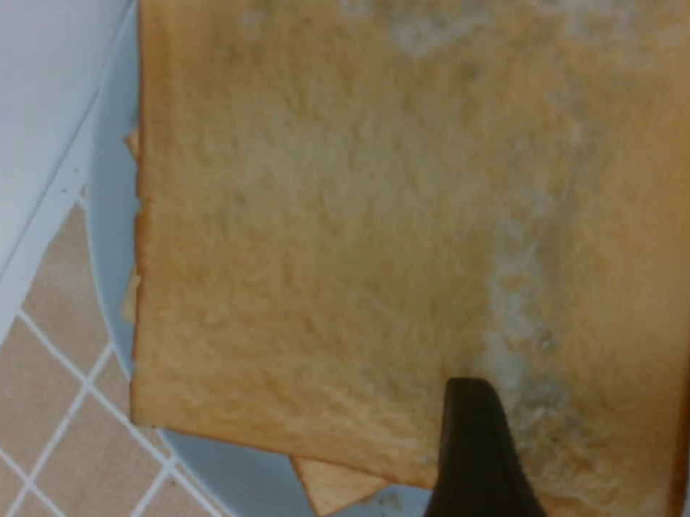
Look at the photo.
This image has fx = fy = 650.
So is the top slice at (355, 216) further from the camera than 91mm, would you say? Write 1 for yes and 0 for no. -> 1
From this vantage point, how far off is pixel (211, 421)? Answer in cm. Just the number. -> 13.9
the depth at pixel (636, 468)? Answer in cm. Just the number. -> 10.8
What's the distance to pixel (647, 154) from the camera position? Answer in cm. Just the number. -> 10.7
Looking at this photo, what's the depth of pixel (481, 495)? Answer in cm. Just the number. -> 7.7
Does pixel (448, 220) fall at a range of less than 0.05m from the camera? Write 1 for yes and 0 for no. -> 0
